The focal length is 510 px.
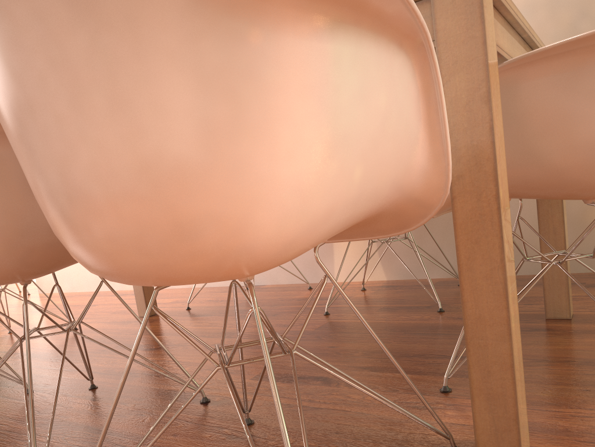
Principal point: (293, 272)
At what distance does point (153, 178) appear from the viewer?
0.55 meters

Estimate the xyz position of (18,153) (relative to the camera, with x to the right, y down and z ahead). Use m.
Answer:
(-0.36, -0.15, 0.66)

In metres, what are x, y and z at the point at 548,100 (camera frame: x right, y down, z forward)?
(0.49, -0.33, 0.98)

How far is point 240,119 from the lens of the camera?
53 cm

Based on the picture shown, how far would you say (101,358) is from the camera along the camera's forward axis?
2019 millimetres

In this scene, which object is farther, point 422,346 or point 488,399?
point 422,346

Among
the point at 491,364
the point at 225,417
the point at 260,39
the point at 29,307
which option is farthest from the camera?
the point at 29,307

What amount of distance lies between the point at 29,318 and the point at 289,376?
8.12 feet

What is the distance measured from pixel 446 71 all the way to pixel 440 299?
1490 mm

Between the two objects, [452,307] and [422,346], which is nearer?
[422,346]

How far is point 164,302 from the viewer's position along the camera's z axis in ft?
10.3

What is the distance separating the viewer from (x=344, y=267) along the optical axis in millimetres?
2924

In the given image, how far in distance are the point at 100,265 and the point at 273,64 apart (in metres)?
0.33

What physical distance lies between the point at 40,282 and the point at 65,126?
4.53m

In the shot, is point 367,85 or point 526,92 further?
point 526,92

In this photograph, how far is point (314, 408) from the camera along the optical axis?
124 centimetres

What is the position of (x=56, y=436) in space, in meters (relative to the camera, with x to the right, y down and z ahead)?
(-0.60, 0.41, 1.30)

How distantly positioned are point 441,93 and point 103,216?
0.49 m

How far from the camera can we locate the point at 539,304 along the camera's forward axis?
6.17 ft

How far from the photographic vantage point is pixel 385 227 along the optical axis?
91 centimetres

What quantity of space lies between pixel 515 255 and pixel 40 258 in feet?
6.82

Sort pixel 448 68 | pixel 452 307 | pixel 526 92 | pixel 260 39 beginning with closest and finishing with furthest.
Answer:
pixel 260 39 → pixel 448 68 → pixel 526 92 → pixel 452 307

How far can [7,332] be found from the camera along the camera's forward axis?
289 centimetres
